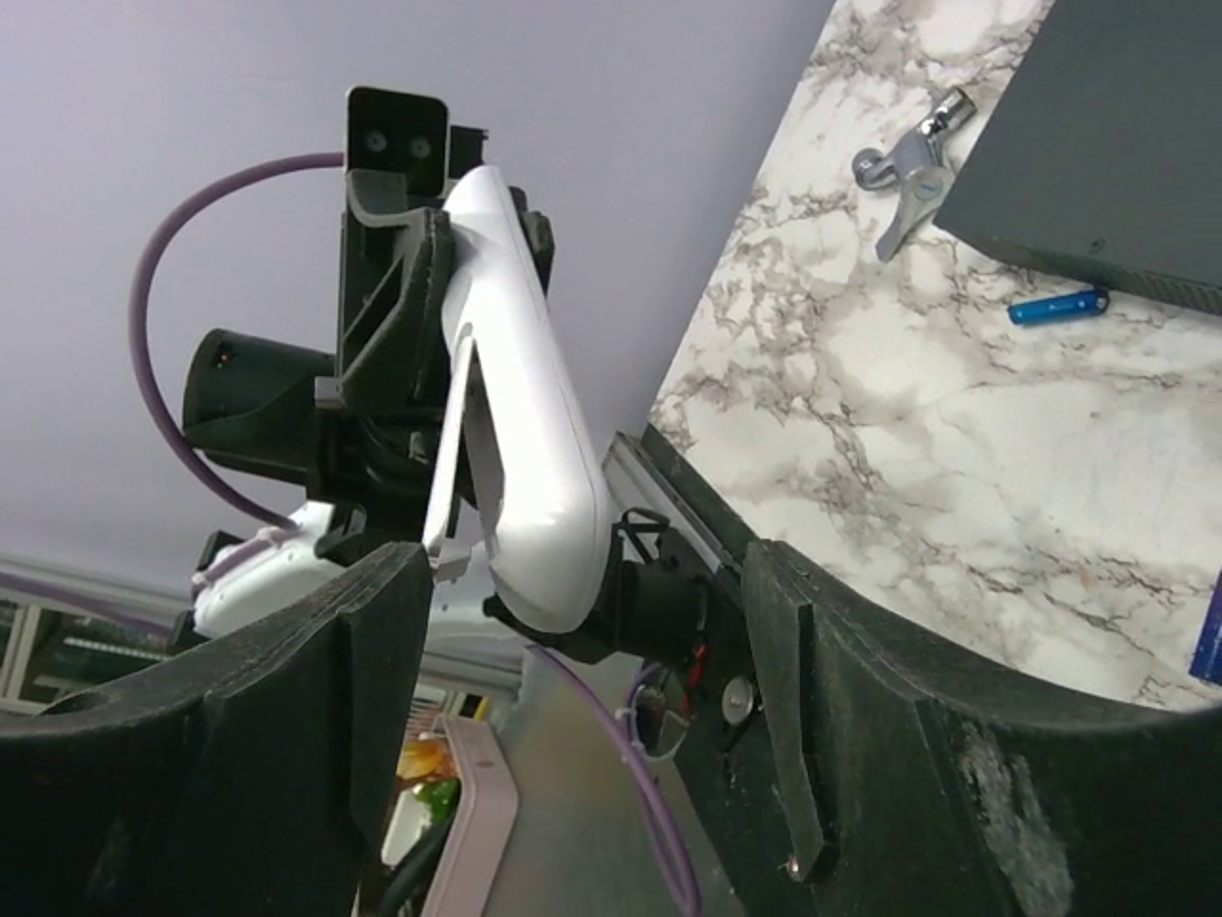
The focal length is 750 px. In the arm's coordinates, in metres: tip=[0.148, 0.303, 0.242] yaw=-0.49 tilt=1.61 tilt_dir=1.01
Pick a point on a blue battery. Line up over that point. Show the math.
Blue battery: at (1083, 304)
Spot straight below the gripper: (585, 561)
Offset right in the picture ≈ 0.048 m
Offset up in the picture ≈ 0.181 m
Picture right, in the arm's axes = (cos(yaw), sin(yaw)) = (cos(-0.49), sin(-0.49)) = (0.882, -0.471)
Picture up, in the arm's axes = (-sin(yaw), cos(yaw)) = (0.471, 0.882)
Move = offset right × picture right + offset up × picture up = 0.048 × (0.882, -0.471) + 0.181 × (0.471, 0.882) = (0.128, 0.137) m
Goal = tip + move = (0.148, 0.303) + (0.128, 0.137) = (0.276, 0.440) m
Length of the move = √(0.128² + 0.137²) = 0.187 m
Lined up already (within 0.02 m)? 0.187 ≥ 0.02, so no
